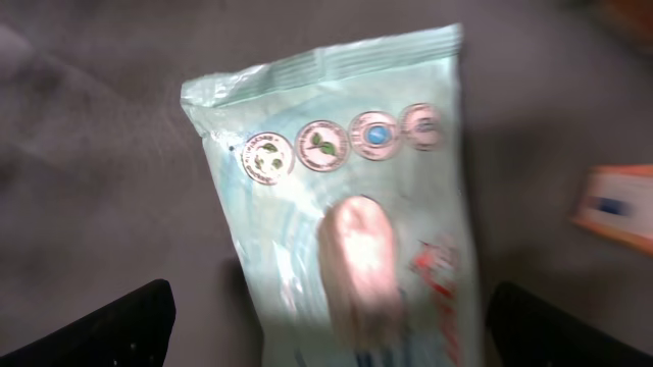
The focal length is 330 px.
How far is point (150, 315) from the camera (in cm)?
8.4
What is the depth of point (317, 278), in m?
0.11
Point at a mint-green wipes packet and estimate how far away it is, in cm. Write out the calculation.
Location: (328, 125)
Edge pixels: (225, 211), (462, 195)
Size in pixels = √((462 - 225)² + (211 - 195)²) = 238 px
Physical size ≈ 8.6 cm
Distance = focal length · physical size / size in pixels = 330 · 8.6 / 238 = 11.9 cm
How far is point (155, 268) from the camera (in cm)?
11.9
